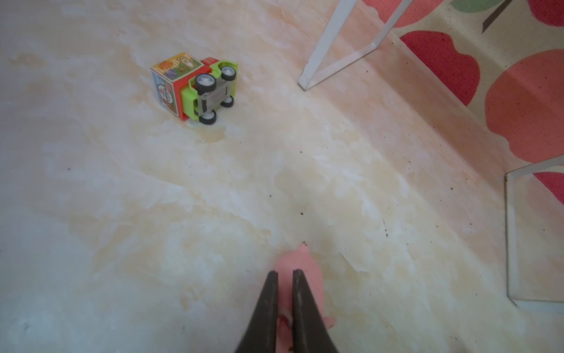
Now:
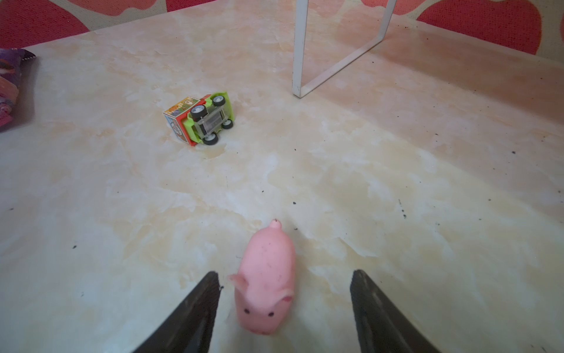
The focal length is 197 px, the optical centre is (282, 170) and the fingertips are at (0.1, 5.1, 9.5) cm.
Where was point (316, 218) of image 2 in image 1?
[321, 232]
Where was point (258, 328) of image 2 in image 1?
out of view
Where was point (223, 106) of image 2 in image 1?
[232, 81]
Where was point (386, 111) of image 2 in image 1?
[376, 129]
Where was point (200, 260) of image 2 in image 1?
[204, 274]
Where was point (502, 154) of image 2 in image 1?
[445, 188]
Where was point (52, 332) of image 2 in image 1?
out of view
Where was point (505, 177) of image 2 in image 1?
[446, 208]
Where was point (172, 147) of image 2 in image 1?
[153, 115]
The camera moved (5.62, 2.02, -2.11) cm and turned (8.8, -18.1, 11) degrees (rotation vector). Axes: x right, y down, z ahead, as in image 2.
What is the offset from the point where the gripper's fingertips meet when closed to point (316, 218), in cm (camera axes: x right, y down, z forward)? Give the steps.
In image 1: (321, 232)
Lens distortion: small
Corrected for the turn = (321, 232) rotated by (-8.8, 18.1, -11) degrees = (415, 262)
Shift in x = 415 - 316 = 99 px
Pixels from centre = 415 - 282 = 133 px
Depth = (focal length × move right - pixels from centre × move ahead) / shift = (197 × 5.62 - 133 × (-2.11)) / 99 = (1107.14 - (-280.63)) / 99 = 1387.77 / 99 = 14.0 cm
Right of the camera ≈ 2.4 cm
Down from the camera ≈ 3.2 cm
Offset = (right, down, depth) - fingertips = (2.4, 3.2, 14.0) - (0.1, 5.1, 9.5) = (2.3, -1.9, 4.5) cm
Between the fingers? no
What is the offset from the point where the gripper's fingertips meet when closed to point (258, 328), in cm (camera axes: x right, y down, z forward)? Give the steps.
In image 1: out of view, so can't triangulate
Estimated depth ≈ 9.4 cm
Right of the camera ≈ -1.2 cm
Down from the camera ≈ 7.0 cm
Offset = (right, down, depth) - fingertips = (-1.2, 7.0, 9.4) - (0.1, 5.1, 9.5) = (-1.3, 1.9, -0.1) cm
Between the fingers? maybe
